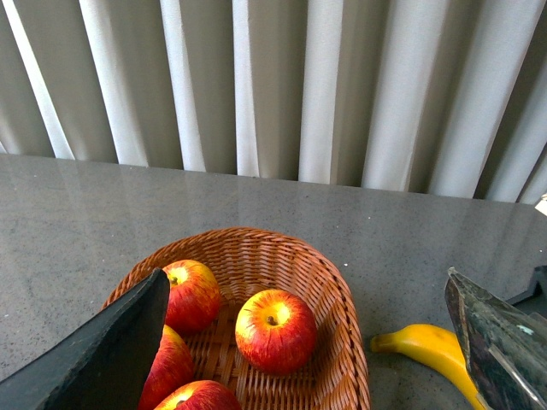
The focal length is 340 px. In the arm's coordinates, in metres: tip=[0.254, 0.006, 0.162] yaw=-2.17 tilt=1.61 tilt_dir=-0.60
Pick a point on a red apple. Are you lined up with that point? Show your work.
Red apple: at (276, 329)
Where the gripper would land if lowered vertically: below the image
Offset right in the image ~ -0.001 m
Offset up in the image ~ 0.123 m
Image right, in the arm's axes = (cos(yaw), sin(yaw)) = (cos(-2.17), sin(-2.17)) = (-0.564, -0.826)
Image up, in the arm's axes = (-sin(yaw), cos(yaw)) = (0.826, -0.564)
Move = offset right * image right + offset up * image up = -0.001 * (-0.564, -0.826) + 0.123 * (0.826, -0.564) = (0.102, -0.069) m
New position = tip + move = (0.254, 0.006) + (0.102, -0.069) = (0.356, -0.063) m
Distance to move = sqrt(0.102**2 + (-0.069)**2) = 0.123 m
Lined up (within 0.02 m)? 0.123 >= 0.02, so no
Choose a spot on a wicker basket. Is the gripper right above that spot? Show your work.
Wicker basket: at (249, 260)
Where the gripper would land if lowered vertically: below the image
Offset right in the image ~ -0.031 m
Offset up in the image ~ 0.261 m
Image right, in the arm's axes = (cos(yaw), sin(yaw)) = (cos(-2.17), sin(-2.17)) = (-0.564, -0.826)
Image up, in the arm's axes = (-sin(yaw), cos(yaw)) = (0.826, -0.564)
Move = offset right * image right + offset up * image up = -0.031 * (-0.564, -0.826) + 0.261 * (0.826, -0.564) = (0.233, -0.122) m
New position = tip + move = (0.254, 0.006) + (0.233, -0.122) = (0.487, -0.116) m
Distance to move = sqrt(0.233**2 + (-0.122)**2) = 0.263 m
Lined up (within 0.02 m)? 0.263 >= 0.02, so no
